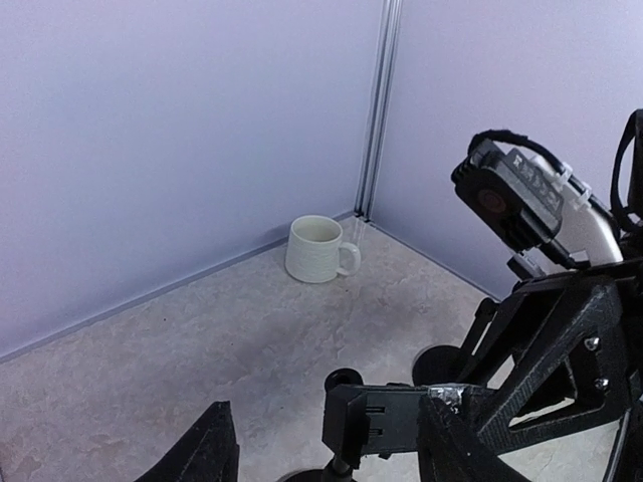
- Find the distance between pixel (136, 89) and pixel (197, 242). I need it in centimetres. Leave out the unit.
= 28.8
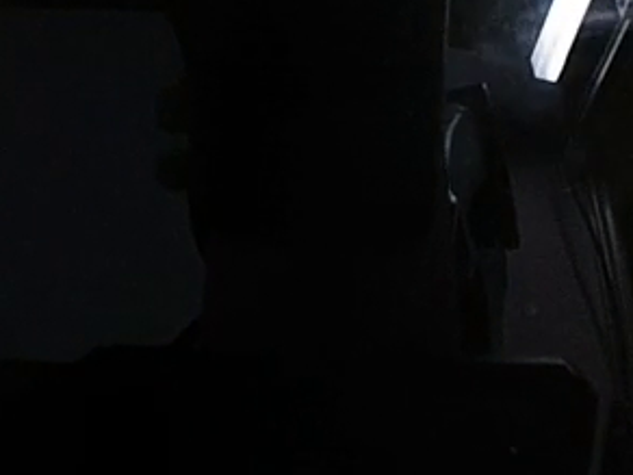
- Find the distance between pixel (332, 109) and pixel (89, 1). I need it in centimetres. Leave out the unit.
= 1.9
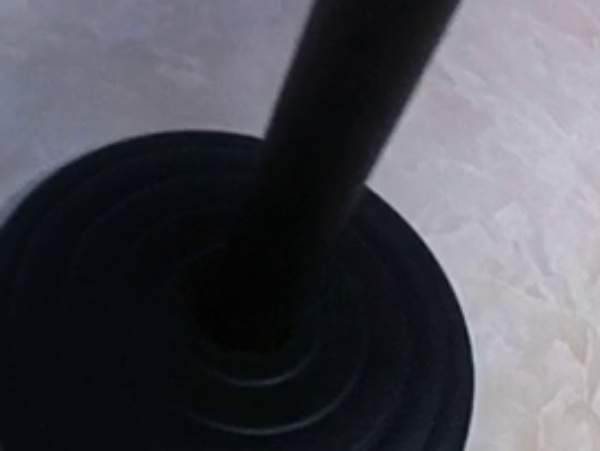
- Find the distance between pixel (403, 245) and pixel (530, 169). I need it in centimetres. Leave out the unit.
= 7.3
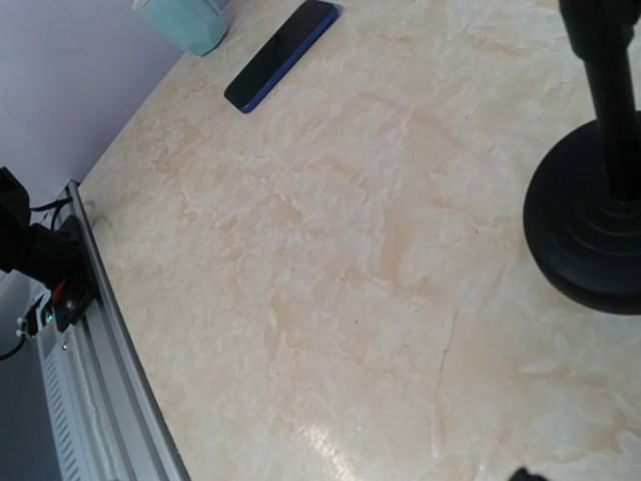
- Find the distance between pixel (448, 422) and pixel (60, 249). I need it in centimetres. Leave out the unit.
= 49.5
